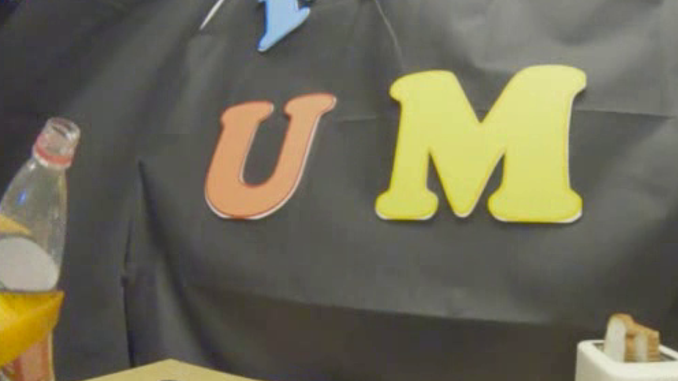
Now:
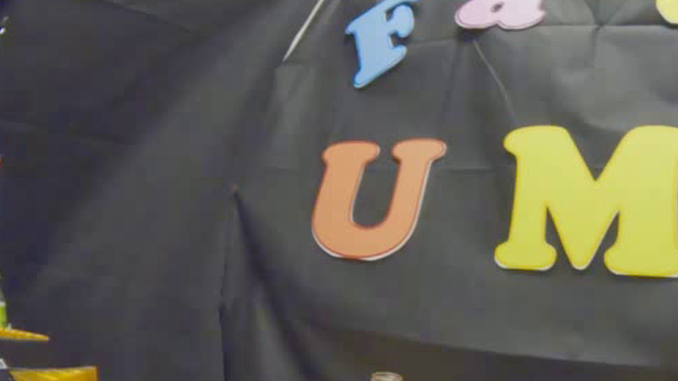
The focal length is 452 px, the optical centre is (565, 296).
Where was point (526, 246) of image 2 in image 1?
[408, 194]
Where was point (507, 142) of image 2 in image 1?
[393, 90]
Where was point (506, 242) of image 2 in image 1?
[387, 191]
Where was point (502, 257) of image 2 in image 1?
[383, 207]
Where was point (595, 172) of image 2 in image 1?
[480, 114]
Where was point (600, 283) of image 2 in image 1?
[486, 232]
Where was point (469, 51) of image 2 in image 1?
[369, 7]
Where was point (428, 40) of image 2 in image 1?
[332, 1]
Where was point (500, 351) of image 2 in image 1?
[381, 311]
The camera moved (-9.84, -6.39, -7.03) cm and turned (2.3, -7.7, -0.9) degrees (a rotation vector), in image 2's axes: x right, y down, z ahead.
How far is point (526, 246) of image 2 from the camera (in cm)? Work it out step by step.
In image 1: (408, 194)
Lens distortion: too large to triangulate
Depth by eye ≈ 84.9 cm
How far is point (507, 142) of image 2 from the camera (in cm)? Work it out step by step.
In image 1: (393, 90)
Lens distortion: too large to triangulate
Depth by eye ≈ 85.4 cm
